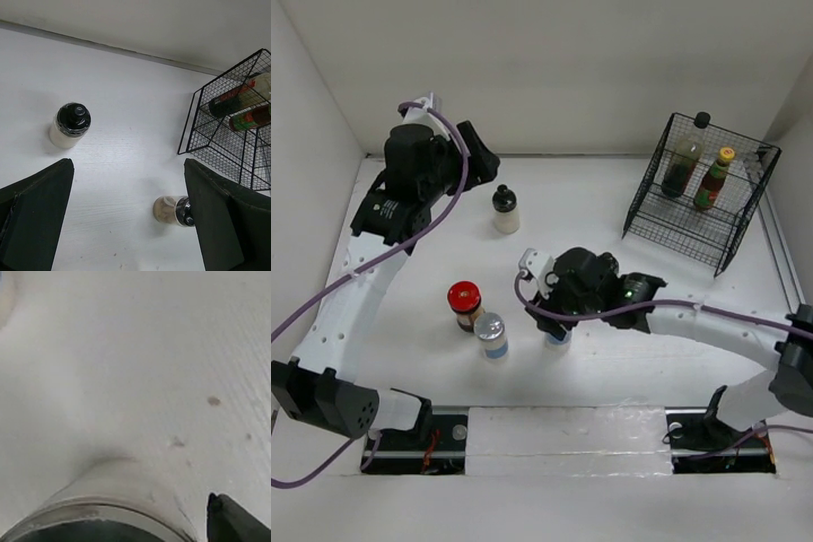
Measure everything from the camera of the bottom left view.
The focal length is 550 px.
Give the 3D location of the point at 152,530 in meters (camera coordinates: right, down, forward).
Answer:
(0.003, 0.023, 0.102)

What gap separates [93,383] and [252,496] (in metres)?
0.097

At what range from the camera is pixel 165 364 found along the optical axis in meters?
0.272

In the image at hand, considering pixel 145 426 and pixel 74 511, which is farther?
pixel 145 426

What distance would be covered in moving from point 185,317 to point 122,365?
0.125 ft

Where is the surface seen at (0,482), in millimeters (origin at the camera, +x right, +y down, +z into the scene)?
(-67, 38, 271)

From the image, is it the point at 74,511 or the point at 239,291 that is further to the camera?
the point at 239,291

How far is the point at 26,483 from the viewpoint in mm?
271

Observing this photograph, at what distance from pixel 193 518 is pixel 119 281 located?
0.122 metres

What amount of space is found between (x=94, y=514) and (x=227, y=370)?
0.182 metres

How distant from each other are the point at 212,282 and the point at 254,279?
20 millimetres

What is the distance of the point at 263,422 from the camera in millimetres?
273

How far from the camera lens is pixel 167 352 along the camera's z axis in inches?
10.69

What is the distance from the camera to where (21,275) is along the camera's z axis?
0.269m

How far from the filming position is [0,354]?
270 mm

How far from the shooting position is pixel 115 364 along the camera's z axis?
27.1 centimetres

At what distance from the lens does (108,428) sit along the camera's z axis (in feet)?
0.891

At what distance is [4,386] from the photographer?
0.886 feet

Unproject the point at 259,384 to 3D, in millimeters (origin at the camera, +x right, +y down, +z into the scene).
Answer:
(60, -10, 273)

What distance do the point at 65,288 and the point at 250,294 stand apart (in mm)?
90
